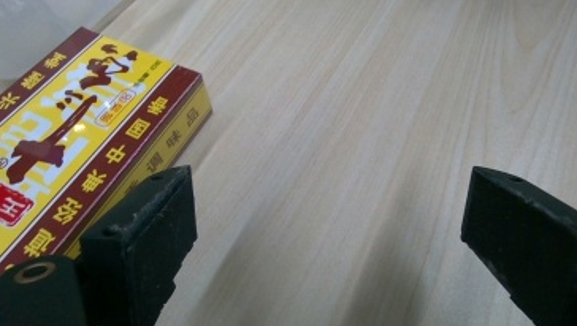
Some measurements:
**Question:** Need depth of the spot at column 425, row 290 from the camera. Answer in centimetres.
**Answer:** Approx. 11.3 cm.

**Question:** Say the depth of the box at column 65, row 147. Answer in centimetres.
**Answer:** Approx. 11.1 cm.

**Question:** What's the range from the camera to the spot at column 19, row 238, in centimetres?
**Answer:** Approx. 9.8 cm.

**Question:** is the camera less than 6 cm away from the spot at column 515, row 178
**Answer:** Nope.

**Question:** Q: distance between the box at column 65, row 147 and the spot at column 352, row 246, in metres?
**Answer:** Approx. 0.100 m.

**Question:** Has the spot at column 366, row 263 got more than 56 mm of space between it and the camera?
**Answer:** Yep.

